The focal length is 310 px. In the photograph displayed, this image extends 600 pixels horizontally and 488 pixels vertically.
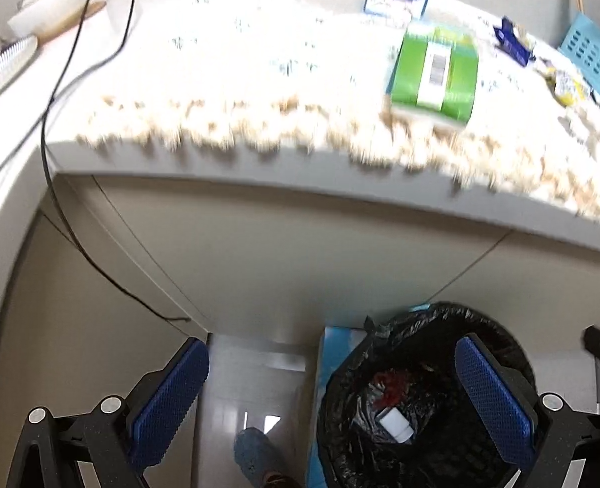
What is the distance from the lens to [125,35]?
9.90 inches

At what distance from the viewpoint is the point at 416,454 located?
0.417 meters

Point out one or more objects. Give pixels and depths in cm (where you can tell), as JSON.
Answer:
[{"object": "yellow wrapper", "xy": [565, 83], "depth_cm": 22.6}, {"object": "light blue basket", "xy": [595, 53]}, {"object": "dark blue wrapper", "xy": [512, 41], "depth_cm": 25.8}, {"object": "green carton", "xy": [435, 71], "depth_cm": 14.3}, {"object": "light blue box", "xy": [323, 376]}, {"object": "small white box", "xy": [395, 424], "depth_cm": 46.5}]

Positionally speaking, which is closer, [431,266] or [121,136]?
[121,136]

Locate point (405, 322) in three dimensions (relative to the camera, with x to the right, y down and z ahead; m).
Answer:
(0.122, 0.092, 0.336)

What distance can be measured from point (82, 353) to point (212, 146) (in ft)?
0.999

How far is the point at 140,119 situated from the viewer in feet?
0.540

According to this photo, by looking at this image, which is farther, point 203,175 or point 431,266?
point 431,266

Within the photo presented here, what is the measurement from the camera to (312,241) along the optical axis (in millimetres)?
299

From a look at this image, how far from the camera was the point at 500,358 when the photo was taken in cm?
32.5

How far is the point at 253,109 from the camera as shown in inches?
6.60

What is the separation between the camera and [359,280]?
366 mm

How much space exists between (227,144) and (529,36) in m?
0.603

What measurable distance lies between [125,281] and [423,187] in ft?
1.302

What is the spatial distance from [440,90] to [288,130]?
0.291ft

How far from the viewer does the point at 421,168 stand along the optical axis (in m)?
0.164

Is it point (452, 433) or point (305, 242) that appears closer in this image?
point (305, 242)

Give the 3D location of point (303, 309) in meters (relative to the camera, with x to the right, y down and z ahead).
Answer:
(0.005, 0.111, 0.512)
